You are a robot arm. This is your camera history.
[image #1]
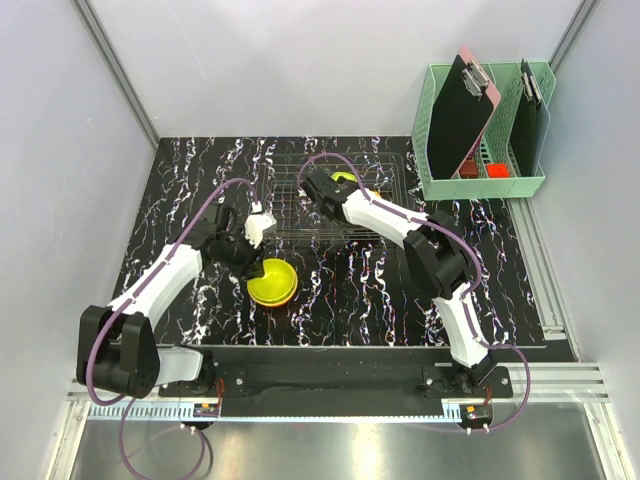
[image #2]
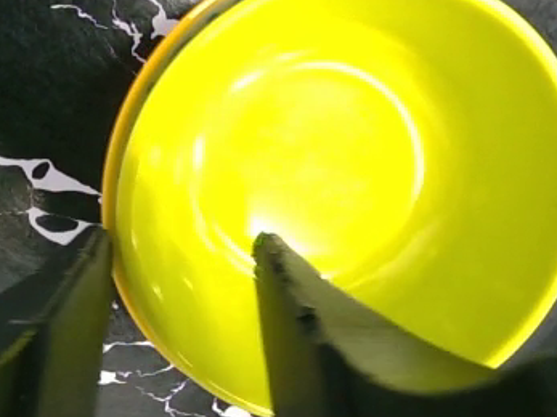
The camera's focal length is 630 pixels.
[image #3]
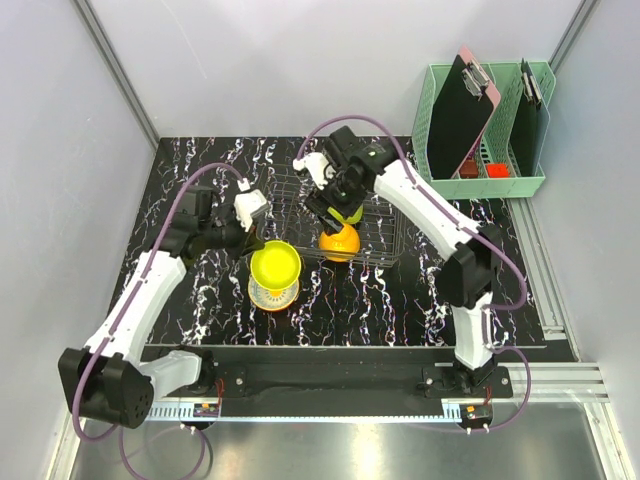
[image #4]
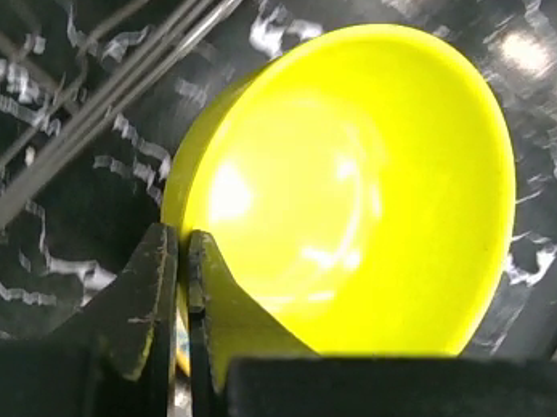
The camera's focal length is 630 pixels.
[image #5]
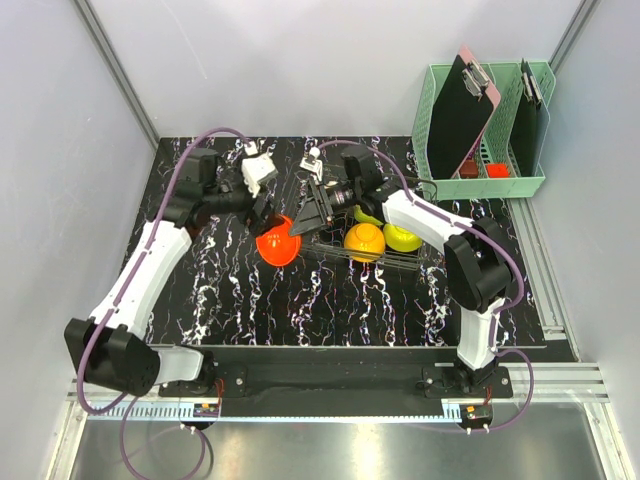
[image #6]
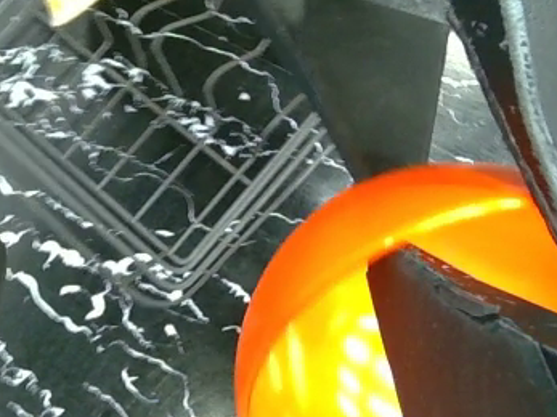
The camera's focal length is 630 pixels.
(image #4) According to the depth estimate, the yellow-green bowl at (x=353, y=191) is 22.1 cm from the camera.
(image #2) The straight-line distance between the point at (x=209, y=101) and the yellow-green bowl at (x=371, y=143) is 5.1 cm.
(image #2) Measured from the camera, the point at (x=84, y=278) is 12.4 cm away.
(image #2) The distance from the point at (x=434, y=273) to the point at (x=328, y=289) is 9.0 cm.
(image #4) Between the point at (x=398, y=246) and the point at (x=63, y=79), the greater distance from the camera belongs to the point at (x=63, y=79).
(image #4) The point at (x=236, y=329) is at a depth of 8.9 cm.
